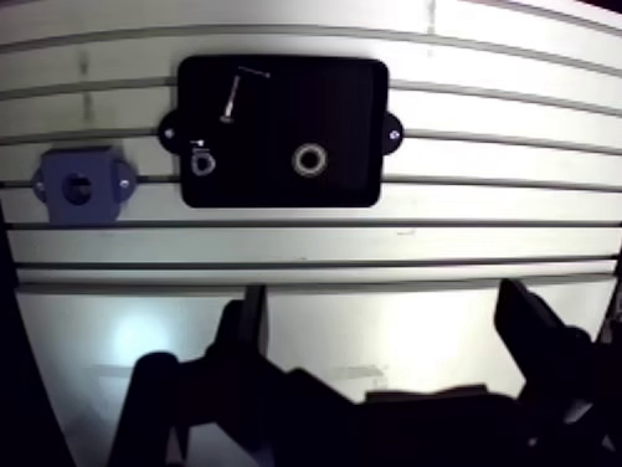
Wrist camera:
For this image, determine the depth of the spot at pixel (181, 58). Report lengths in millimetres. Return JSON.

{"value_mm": 424}

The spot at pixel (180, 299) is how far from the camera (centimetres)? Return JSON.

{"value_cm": 51.6}

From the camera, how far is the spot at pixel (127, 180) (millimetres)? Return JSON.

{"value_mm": 459}

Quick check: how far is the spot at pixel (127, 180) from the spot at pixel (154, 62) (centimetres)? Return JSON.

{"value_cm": 12.3}

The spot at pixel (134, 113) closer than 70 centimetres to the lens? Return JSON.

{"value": true}

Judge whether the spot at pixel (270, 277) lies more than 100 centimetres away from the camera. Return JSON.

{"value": false}

